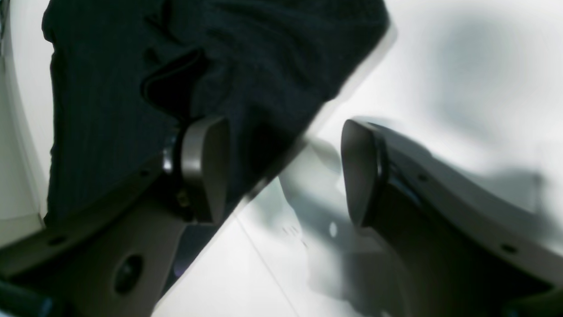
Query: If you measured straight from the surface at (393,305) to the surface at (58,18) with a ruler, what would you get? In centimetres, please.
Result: 48.9 cm.
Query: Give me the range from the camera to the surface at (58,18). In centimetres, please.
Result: 33.0 cm.
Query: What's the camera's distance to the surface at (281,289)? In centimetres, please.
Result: 15.4 cm.
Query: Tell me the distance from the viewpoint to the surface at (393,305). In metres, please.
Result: 0.113 m.
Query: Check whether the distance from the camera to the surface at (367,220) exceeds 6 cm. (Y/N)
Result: Y.
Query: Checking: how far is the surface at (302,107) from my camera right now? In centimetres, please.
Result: 12.5 cm.
